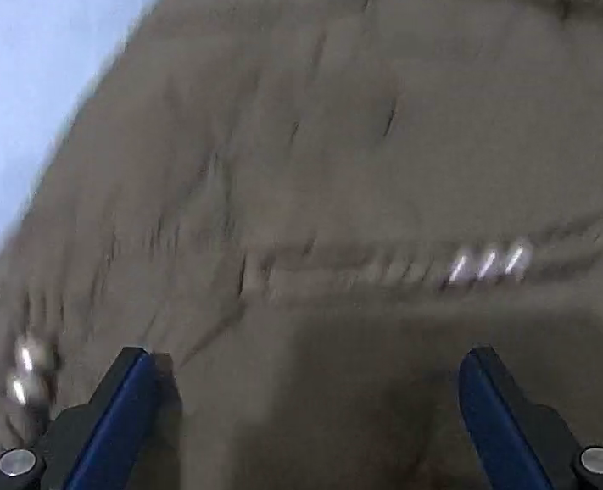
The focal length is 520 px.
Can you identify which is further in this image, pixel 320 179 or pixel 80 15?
pixel 80 15

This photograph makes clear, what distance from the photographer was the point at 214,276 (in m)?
0.136

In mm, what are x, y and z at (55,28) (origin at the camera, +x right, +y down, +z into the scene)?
(-129, -111, 233)

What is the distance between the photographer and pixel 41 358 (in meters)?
0.117

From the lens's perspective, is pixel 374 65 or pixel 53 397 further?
pixel 374 65

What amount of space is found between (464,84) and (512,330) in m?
0.096

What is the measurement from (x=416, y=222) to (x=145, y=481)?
0.102 m

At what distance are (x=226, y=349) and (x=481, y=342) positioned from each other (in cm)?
6.7

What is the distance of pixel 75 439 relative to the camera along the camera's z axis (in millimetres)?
79

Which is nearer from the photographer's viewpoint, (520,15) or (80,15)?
(520,15)

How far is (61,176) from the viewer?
153mm

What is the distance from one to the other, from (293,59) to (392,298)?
96mm

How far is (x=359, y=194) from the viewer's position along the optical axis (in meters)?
0.154

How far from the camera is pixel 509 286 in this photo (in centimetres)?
14.2

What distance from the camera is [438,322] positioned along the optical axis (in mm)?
135

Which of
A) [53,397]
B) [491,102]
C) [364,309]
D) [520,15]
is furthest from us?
[520,15]

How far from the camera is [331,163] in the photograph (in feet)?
0.522

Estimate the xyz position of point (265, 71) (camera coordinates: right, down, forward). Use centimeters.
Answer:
(-1.3, -6.1, 17.7)

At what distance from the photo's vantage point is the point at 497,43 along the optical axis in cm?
19.8

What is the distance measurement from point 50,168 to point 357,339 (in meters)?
0.110

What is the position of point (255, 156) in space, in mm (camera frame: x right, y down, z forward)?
(-14, -27, 158)

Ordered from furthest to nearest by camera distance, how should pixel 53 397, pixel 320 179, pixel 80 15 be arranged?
pixel 80 15
pixel 320 179
pixel 53 397
